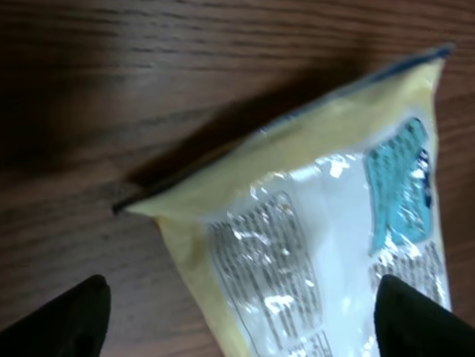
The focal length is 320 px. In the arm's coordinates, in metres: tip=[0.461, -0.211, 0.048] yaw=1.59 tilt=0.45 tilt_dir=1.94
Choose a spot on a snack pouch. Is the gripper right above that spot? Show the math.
Snack pouch: pixel (302, 217)
Spot straight below the gripper: (204, 251)
Error right in the image ≈ 0.035 m
Error up in the image ≈ 0.011 m
Image right, in the arm's axes = (cos(yaw), sin(yaw)) = (cos(1.59), sin(1.59)) = (-0.019, 1.000)
Image up, in the arm's axes = (-sin(yaw), cos(yaw)) = (-1.000, -0.019)
Move = error right × image right + error up × image up = 0.035 × (-0.019, 1.000) + 0.011 × (-1.000, -0.019) = (-0.012, 0.035) m
New position = tip + move = (0.461, -0.211) + (-0.012, 0.035) = (0.449, -0.176) m
Distance to move = √((-0.012)² + 0.035²) = 0.037 m
Lined up (within 0.02 m)? 0.037 ≥ 0.02, so no
